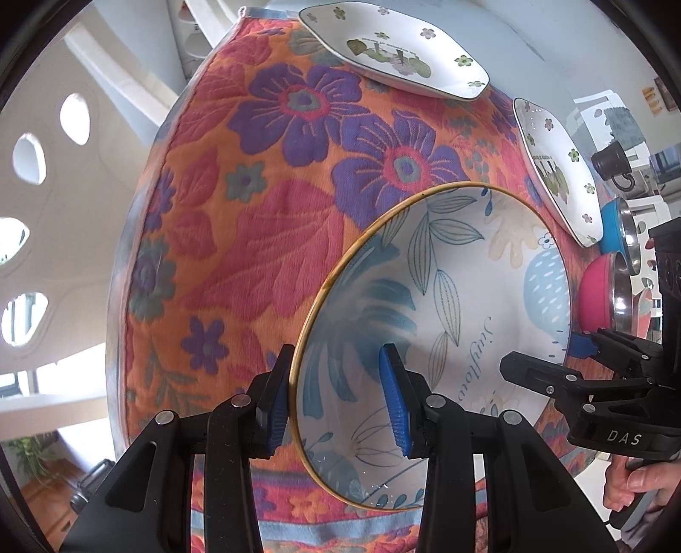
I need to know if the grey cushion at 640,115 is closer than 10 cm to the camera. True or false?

The camera can't see the grey cushion from here.

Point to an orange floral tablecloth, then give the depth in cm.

255,212, 16 cm

